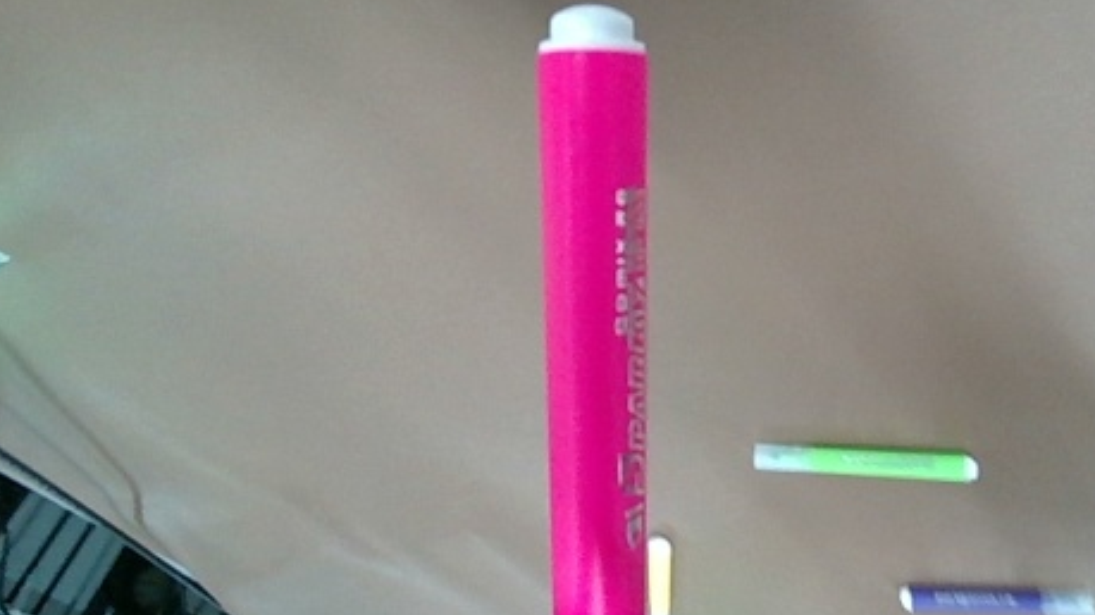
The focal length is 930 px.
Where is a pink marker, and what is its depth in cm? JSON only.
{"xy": [592, 67], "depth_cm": 12.0}
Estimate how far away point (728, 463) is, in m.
0.598
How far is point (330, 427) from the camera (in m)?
0.631
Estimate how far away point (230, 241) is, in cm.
50.7
